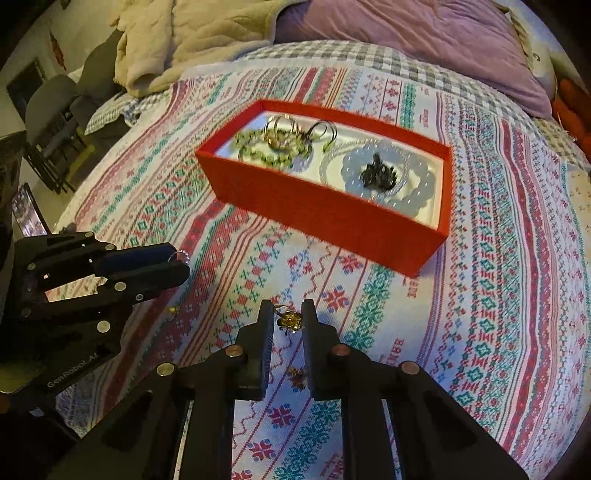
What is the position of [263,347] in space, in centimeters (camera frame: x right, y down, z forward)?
(-1.0, 3.8, 8.4)

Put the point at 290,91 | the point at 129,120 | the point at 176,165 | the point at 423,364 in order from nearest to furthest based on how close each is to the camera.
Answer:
the point at 423,364, the point at 176,165, the point at 290,91, the point at 129,120

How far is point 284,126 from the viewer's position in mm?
182

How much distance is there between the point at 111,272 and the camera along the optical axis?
11.1 centimetres

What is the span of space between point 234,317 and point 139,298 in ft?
0.22

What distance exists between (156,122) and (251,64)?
22.7cm

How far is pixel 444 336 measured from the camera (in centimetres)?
11.9

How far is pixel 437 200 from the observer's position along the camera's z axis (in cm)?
12.7

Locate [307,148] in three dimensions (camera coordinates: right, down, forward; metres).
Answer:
(0.014, -0.079, 0.166)

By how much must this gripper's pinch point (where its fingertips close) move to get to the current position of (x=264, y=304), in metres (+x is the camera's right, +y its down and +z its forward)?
(-0.014, -0.008, -0.013)

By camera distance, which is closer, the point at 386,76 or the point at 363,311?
the point at 363,311

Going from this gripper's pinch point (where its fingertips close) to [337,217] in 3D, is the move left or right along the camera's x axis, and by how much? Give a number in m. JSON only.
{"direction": "right", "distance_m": 0.028}

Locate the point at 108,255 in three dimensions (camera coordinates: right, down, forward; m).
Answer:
(-0.114, 0.003, 0.111)

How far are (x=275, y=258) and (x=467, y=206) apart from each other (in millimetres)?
186

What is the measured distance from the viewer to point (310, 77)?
27.5cm

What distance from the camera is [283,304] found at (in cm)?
14.8

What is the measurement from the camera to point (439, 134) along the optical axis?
0.673 ft

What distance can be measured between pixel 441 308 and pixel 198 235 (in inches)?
7.84

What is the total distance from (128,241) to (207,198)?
0.321ft

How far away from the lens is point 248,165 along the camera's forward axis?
13.7 cm

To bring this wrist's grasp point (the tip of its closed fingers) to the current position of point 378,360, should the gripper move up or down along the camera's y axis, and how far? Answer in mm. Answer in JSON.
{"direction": "down", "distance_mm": 33}

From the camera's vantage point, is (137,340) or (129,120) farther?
(129,120)

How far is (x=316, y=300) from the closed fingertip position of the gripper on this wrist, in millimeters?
25

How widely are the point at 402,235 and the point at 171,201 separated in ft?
0.69

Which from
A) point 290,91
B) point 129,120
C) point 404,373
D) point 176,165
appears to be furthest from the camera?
point 129,120

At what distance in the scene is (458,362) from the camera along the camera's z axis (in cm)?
10.8

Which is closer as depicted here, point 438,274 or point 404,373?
point 404,373
